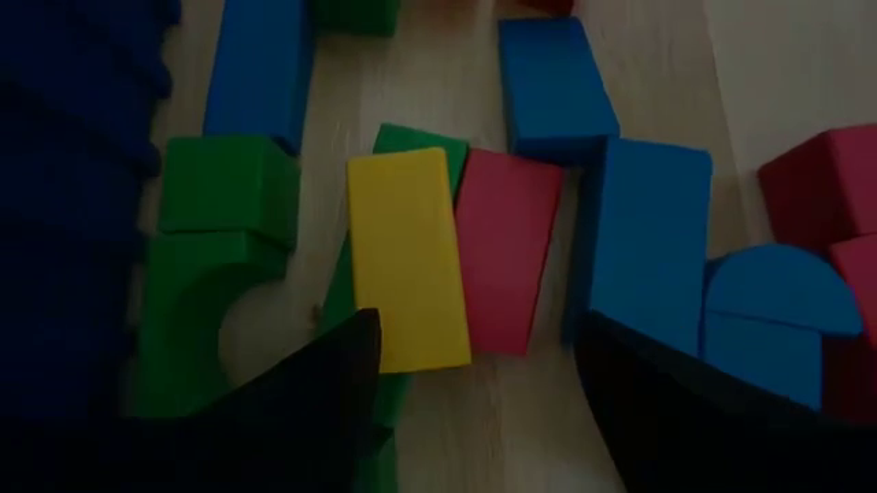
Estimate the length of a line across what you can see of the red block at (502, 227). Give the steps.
True size ~ 6.0 cm
Edge pixels: (474, 350), (518, 158)
Size in the image = sqrt((518 - 474)**2 + (350 - 158)**2) = 197 px
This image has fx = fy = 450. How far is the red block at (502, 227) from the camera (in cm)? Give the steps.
Depth = focal length * true size / size in the image = 450 * 6.0 / 197 = 13.7 cm
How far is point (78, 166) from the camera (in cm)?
12.5
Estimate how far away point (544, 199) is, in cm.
13.6
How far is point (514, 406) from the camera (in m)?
0.139
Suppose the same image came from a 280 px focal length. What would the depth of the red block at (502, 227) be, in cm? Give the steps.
Depth = focal length * true size / size in the image = 280 * 6.0 / 197 = 8.5 cm
